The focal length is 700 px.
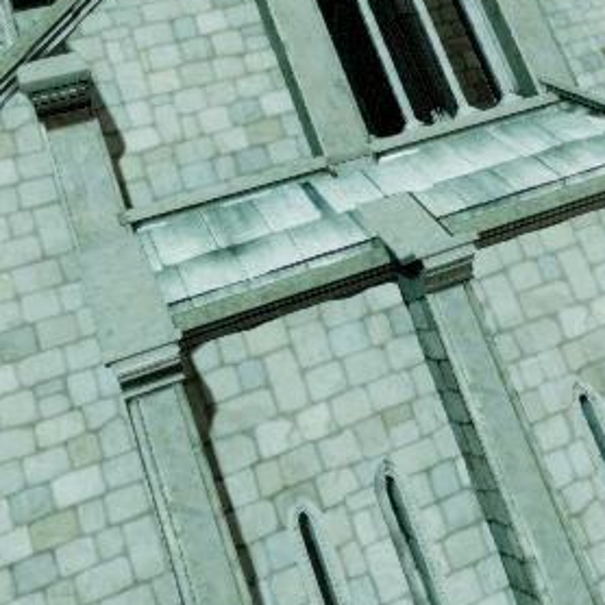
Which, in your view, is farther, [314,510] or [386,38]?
[386,38]

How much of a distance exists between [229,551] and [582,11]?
12.1m

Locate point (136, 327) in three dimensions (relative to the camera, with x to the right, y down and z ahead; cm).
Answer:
(-160, 20, 670)

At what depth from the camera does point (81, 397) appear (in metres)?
7.83

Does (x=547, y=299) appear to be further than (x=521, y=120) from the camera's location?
No

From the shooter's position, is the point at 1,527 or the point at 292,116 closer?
the point at 1,527

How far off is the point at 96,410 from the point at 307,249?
9.67ft

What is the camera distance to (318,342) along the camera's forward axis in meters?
7.47

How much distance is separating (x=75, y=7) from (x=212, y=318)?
4493mm

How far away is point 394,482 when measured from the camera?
7509 mm

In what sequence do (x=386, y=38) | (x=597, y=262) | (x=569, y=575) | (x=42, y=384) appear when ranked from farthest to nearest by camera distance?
(x=386, y=38) → (x=597, y=262) → (x=42, y=384) → (x=569, y=575)

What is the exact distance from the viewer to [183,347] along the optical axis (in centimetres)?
710

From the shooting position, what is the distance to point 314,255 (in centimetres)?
736

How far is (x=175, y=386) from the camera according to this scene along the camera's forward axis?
6513 millimetres

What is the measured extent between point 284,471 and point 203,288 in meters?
1.98

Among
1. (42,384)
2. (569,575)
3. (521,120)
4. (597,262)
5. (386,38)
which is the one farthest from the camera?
(386,38)

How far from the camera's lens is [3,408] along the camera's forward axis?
7635mm

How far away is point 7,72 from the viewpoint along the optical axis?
7912mm

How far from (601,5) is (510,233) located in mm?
9035

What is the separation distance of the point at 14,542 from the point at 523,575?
5115mm

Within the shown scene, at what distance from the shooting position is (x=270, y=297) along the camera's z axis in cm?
721

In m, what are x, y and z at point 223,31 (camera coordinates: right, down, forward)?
(-1.06, -3.61, 8.80)

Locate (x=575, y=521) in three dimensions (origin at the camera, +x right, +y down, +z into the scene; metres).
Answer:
(2.86, 2.23, 7.82)
